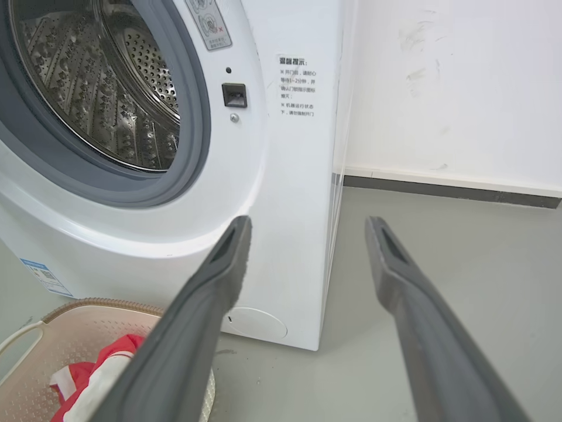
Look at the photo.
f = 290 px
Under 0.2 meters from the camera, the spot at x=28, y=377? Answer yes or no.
no
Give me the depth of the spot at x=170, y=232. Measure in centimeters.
44.1 centimeters
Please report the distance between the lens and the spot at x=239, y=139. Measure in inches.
12.2 inches
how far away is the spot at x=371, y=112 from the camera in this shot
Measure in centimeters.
81.9 centimeters
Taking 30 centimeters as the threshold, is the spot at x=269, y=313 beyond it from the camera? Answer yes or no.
yes
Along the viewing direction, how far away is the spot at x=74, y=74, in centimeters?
55.0 centimeters
